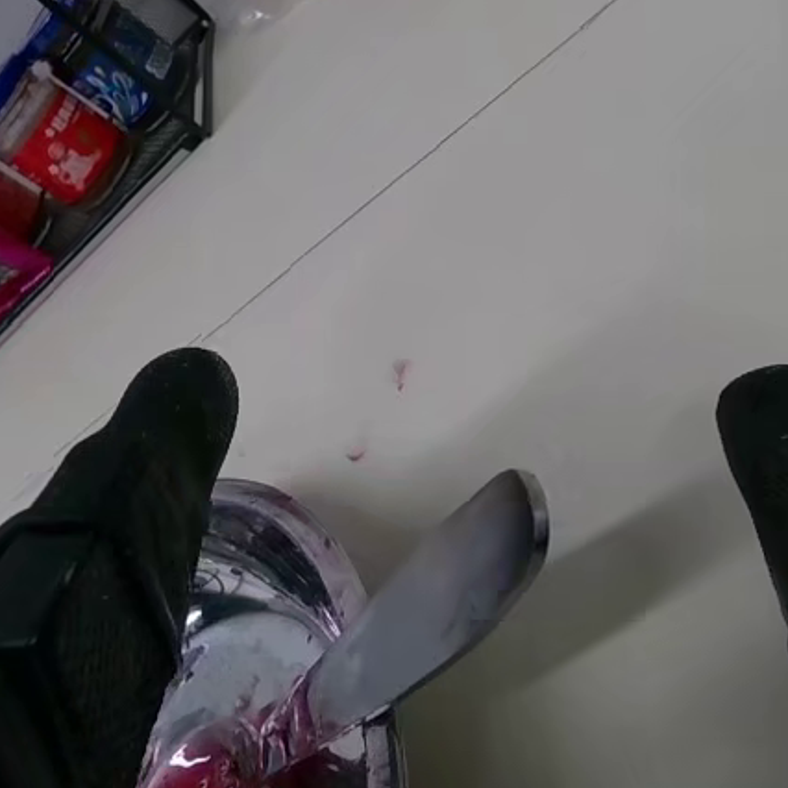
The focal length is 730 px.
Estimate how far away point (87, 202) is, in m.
0.442
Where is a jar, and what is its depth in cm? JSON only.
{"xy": [32, 123], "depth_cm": 40.8}
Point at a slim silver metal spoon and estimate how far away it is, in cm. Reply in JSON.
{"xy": [472, 566], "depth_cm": 7.3}
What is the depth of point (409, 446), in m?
0.157
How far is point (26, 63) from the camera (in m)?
0.403
